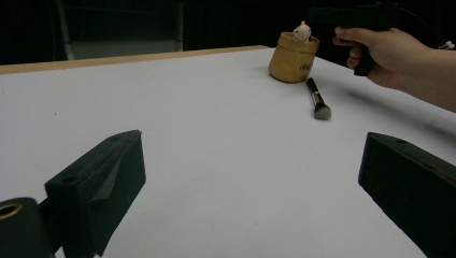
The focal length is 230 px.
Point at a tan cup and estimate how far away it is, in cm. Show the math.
Location: (291, 61)
Opposite edges: (285, 81), (298, 42)
Apparent span = √((298 − 285)² + (81 − 42)²) = 41 px
True span ≈ 7.0 cm
Distance = focal length × true span / apparent span = 230 × 7.0 / 41 = 39.3 cm
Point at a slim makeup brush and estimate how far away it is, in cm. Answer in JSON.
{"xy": [322, 113], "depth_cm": 33.2}
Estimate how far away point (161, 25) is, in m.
1.718
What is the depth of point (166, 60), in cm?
45.7
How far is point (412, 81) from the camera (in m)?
0.342
